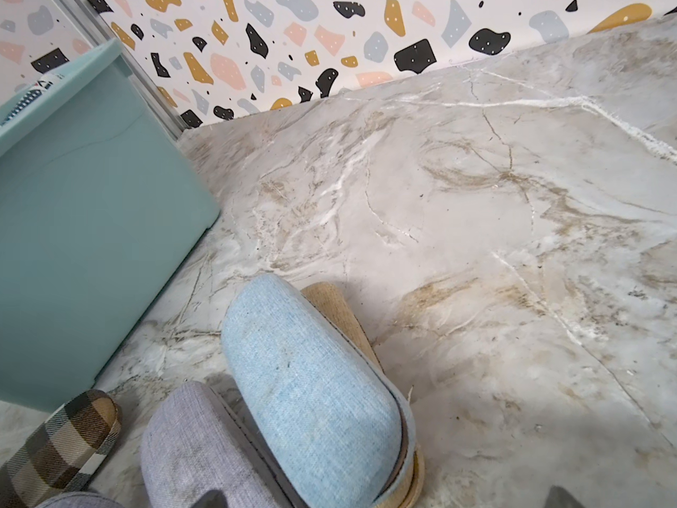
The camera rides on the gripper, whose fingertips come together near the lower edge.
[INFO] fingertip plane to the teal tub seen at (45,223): 23 cm
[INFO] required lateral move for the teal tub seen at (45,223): left
